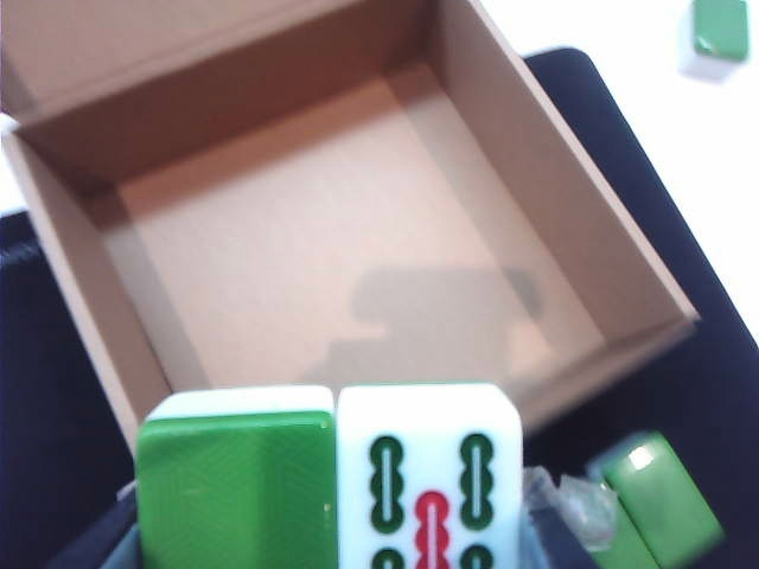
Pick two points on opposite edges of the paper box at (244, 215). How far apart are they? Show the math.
Real span ≈ 21.9 cm
Edges: (34, 222), (619, 203)
Span in pixels = √((619 - 34)² + (222 - 203)²) = 585 px
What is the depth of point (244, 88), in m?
0.24
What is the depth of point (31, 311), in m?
0.24
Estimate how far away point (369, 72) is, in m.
0.28
